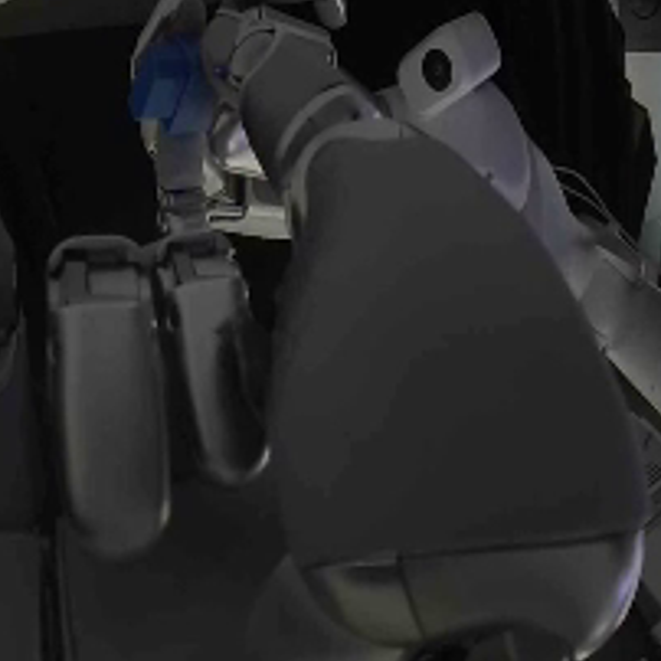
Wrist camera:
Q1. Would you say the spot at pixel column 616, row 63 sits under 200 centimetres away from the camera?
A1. yes

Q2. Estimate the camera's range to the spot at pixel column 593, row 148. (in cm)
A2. 114 centimetres

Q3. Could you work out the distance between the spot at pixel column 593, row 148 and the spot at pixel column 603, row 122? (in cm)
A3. 8 centimetres

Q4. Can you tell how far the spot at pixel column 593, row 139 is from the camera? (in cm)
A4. 112 centimetres

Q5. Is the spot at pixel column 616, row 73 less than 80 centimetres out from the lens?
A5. no

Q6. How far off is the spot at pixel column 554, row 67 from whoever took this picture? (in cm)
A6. 100 centimetres

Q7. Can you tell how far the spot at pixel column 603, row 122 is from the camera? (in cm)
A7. 114 centimetres

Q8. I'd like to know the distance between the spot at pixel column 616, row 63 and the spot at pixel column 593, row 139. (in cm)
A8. 24 centimetres

